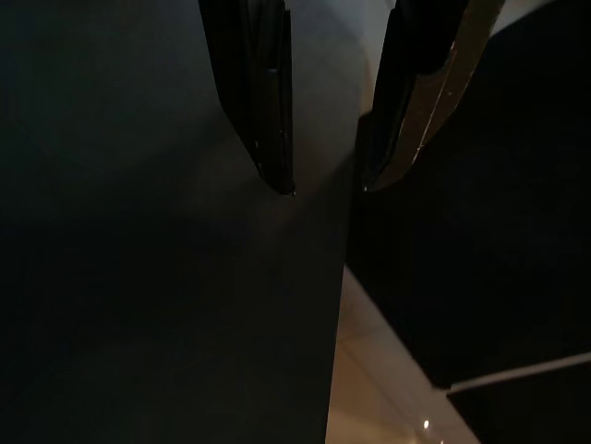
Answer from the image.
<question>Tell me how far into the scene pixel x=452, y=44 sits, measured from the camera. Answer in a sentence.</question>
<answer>Its depth is about 2.4 inches.</answer>
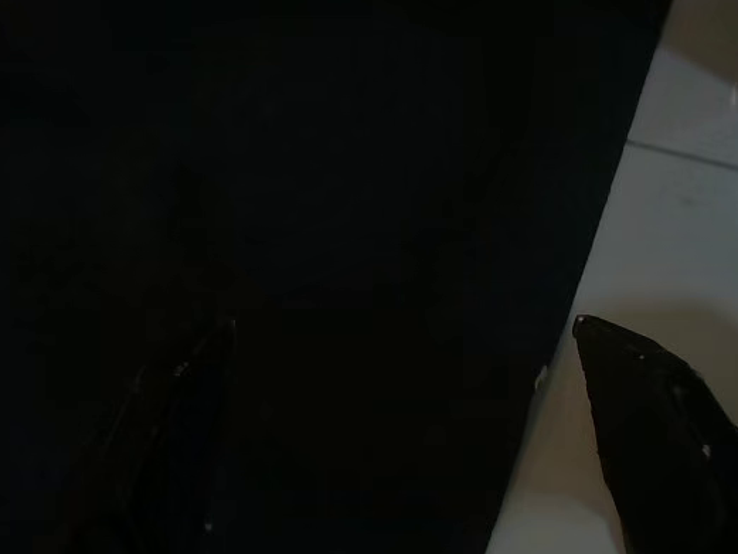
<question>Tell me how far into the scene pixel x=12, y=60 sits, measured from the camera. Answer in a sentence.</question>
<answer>Its depth is about 30.8 inches.</answer>
